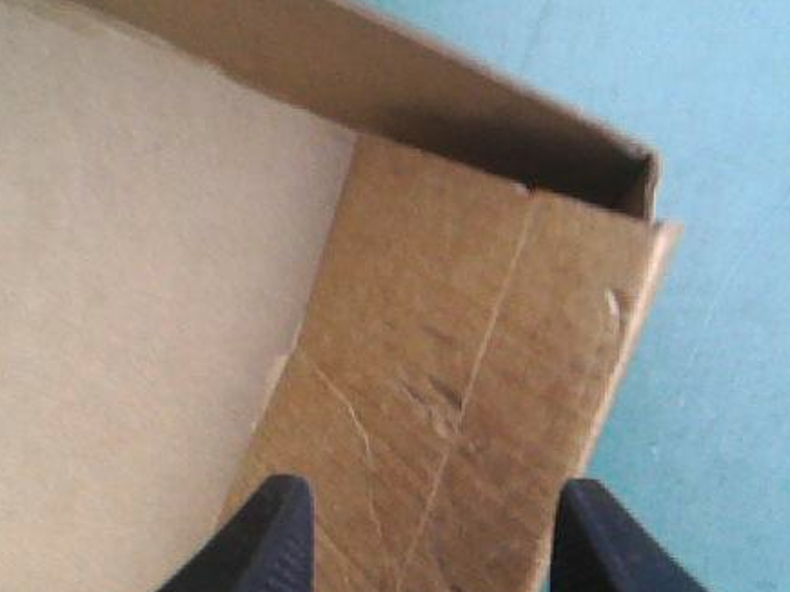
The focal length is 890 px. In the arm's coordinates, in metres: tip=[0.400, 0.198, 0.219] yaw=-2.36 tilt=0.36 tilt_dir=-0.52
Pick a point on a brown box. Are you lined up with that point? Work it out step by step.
Brown box: pixel (118, 129)
Where the gripper would land: (472, 410)
Offset right in the image ≈ -0.102 m
Offset up in the image ≈ 0.079 m
Image right, in the arm's axes = (cos(yaw), sin(yaw)) = (cos(-2.36), sin(-2.36)) = (-0.710, -0.704)
Image up, in the arm's axes = (-sin(yaw), cos(yaw)) = (0.704, -0.710)
Move = offset right × image right + offset up × image up = -0.102 × (-0.710, -0.704) + 0.079 × (0.704, -0.710) = (0.128, 0.016) m
Goal = tip + move = (0.400, 0.198) + (0.128, 0.016) = (0.528, 0.214) m
Distance to move = √(0.128² + 0.016²) = 0.129 m
Lined up (within 0.02 m)? 0.129 ≥ 0.02, so no
